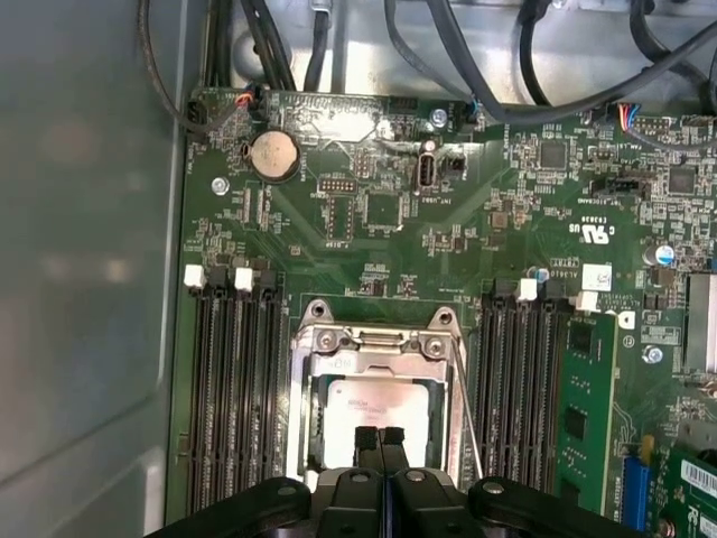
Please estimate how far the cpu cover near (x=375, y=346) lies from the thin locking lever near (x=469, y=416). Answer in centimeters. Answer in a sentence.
distance from the cpu cover near (x=375, y=346) to the thin locking lever near (x=469, y=416) is roughly 5.2 centimeters
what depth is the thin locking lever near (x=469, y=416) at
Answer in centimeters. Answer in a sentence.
The distance between the lens and the thin locking lever near (x=469, y=416) is 19.3 centimeters.
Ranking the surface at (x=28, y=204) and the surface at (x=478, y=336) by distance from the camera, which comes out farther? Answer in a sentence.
Out of the surface at (x=28, y=204) and the surface at (x=478, y=336), the one further from the camera is the surface at (x=478, y=336).
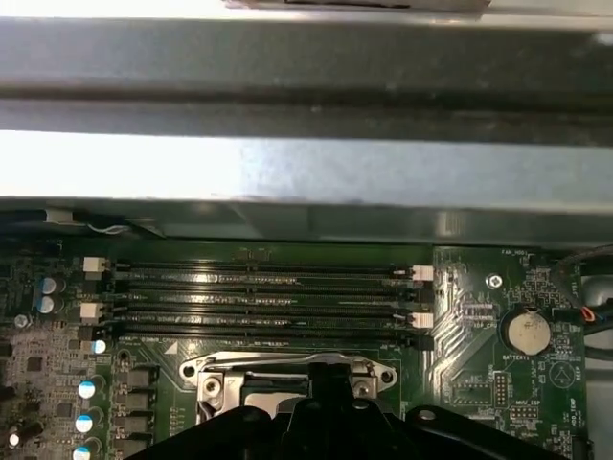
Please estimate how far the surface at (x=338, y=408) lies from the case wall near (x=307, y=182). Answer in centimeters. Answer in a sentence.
distance from the surface at (x=338, y=408) to the case wall near (x=307, y=182) is roughly 9.7 centimeters
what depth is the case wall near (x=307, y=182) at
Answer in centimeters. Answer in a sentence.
The distance between the lens and the case wall near (x=307, y=182) is 3.8 centimeters.
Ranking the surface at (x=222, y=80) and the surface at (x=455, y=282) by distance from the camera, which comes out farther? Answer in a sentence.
Out of the surface at (x=222, y=80) and the surface at (x=455, y=282), the one further from the camera is the surface at (x=455, y=282).
